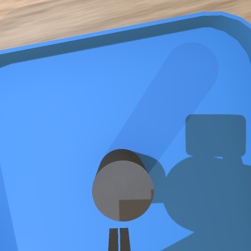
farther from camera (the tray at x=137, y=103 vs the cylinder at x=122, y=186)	tray
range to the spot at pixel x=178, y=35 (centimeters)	26.1
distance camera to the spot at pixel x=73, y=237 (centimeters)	26.6
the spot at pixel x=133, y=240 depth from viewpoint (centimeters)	26.8
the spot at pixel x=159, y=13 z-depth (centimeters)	26.3
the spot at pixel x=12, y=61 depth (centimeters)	25.5
